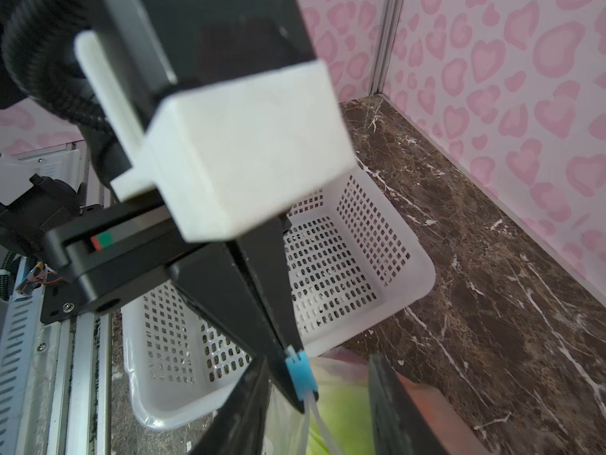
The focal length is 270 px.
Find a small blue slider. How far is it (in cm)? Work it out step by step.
Location: (299, 369)
Edges: (292, 345), (307, 392)
Span in the image = sqrt((307 - 292)^2 + (392 - 345)^2) = 49 px
True span ≈ 1.9 cm
Distance from the camera = focal length * true span / span in the image = 270 * 1.9 / 49 = 10.5 cm
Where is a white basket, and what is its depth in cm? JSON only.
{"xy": [360, 267], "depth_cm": 44.9}
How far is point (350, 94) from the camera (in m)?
0.80
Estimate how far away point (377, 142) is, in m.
0.66
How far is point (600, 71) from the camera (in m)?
0.40
